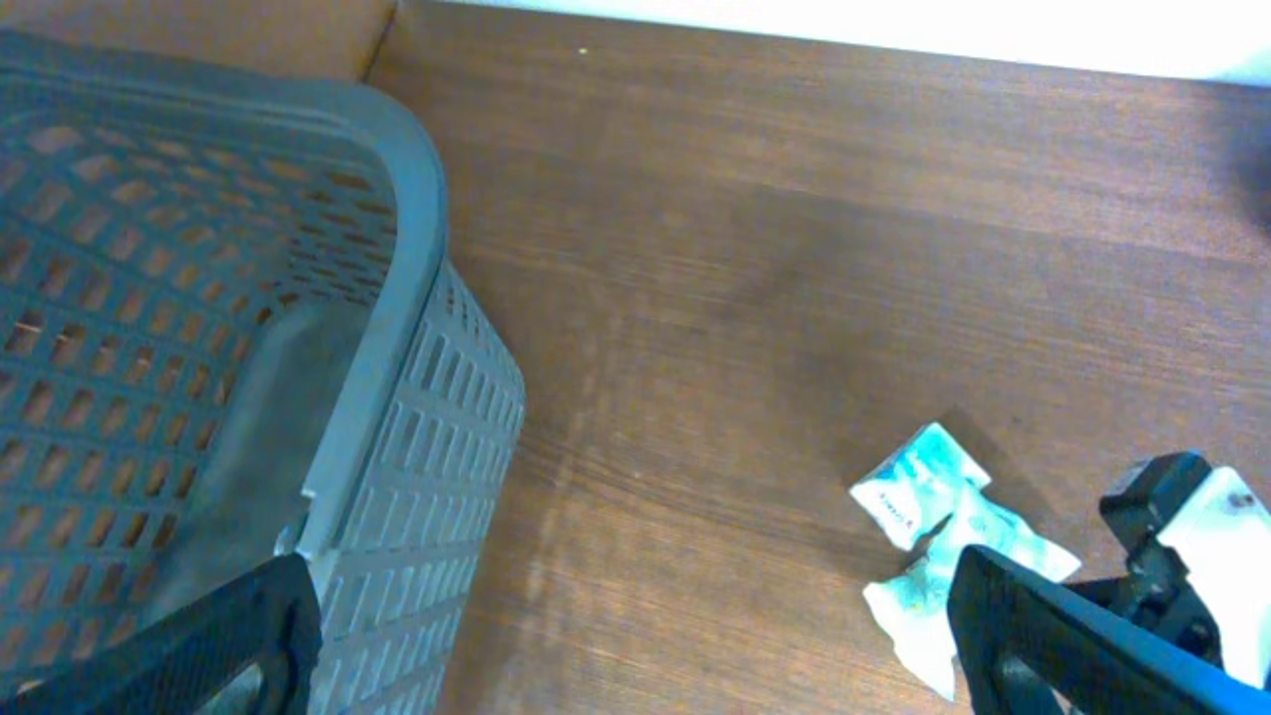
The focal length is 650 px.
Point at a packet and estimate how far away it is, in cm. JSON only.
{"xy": [906, 493], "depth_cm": 41.8}
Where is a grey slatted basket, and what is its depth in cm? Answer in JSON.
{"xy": [263, 388], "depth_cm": 52.8}
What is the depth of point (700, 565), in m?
0.455
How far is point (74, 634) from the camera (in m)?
0.416
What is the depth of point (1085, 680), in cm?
6.6
